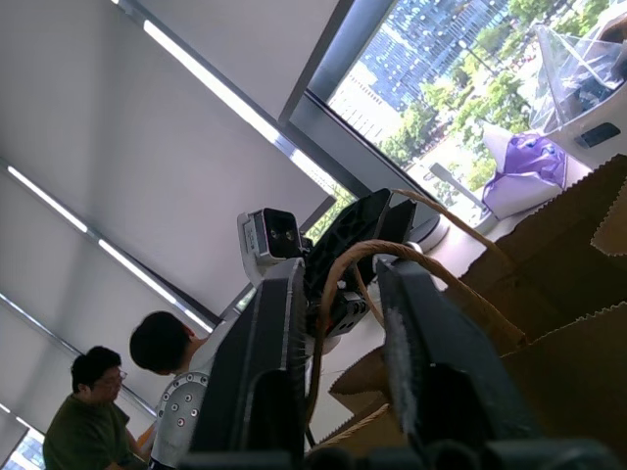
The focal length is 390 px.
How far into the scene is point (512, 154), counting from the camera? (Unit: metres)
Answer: 0.593 m from the camera.
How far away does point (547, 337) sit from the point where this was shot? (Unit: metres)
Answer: I'd estimate 0.150 m.
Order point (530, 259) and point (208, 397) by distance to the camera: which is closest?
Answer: Point (208, 397) is closest.
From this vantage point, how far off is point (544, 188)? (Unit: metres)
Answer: 0.554 m, roughly.
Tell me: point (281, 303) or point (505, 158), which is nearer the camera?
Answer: Closer: point (281, 303)
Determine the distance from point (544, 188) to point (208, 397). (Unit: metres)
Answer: Somewhere around 0.614 m.
